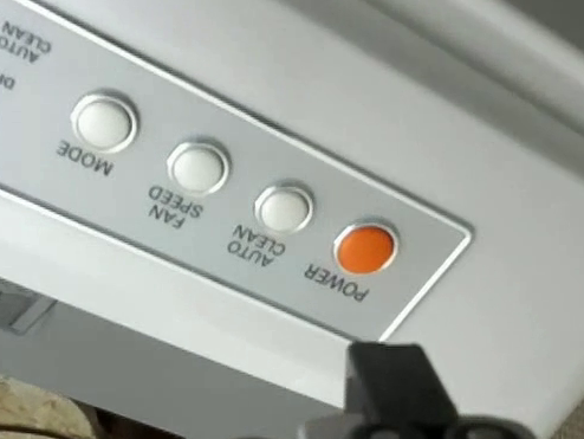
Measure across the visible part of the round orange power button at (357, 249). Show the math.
True size ≈ 1.7 cm
Endpoints: (333, 249), (397, 249)
Apparent size = 397 − 333 = 64 px
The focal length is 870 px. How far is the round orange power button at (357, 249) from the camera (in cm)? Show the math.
Depth = focal length × true size ÷ apparent size = 870 × 1.7 ÷ 64 = 23.1 cm
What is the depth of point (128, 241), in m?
0.225
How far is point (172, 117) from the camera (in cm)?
20.6
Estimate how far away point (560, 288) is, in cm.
24.6
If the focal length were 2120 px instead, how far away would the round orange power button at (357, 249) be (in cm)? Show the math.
Depth = focal length × true size ÷ apparent size = 2120 × 1.7 ÷ 64 = 56.3 cm
